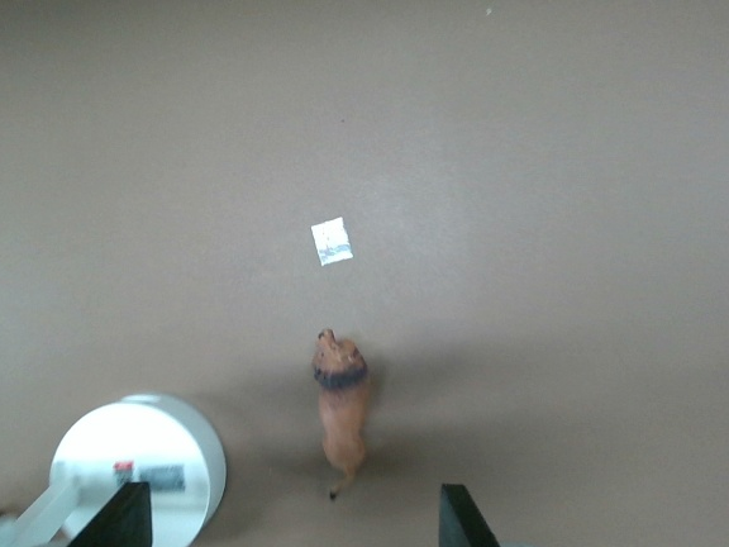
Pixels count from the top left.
Question: How far is the lion statue at <339, 405> laterally from where the fingertips are, in centimeters? No need to be exact.
Answer: 2 centimetres right.

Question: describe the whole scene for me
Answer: A plain grey-brown surface seen from above, with a small tan lion-like figure with a dark mane band near the lower middle and a small whitish square piece above it. A white round object with a red and grey label sits at the lower left. Two dark gripper fingertips poke in at the bottom edge.

Question: What is the remaining forward travel for the fingers to reach the lion statue at <339, 405>, in centimeters? No need to be exact.
Answer: Roughly 14 centimetres.

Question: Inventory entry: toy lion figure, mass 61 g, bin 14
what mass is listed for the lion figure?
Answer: 61 g

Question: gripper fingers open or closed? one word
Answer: Open

Question: How far are the pincers' tips from the white round stand at <148, 470>, in centimeters? No need to be exact.
Answer: Roughly 22 centimetres.

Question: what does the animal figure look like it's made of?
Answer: It looks like molded, painted plastic.

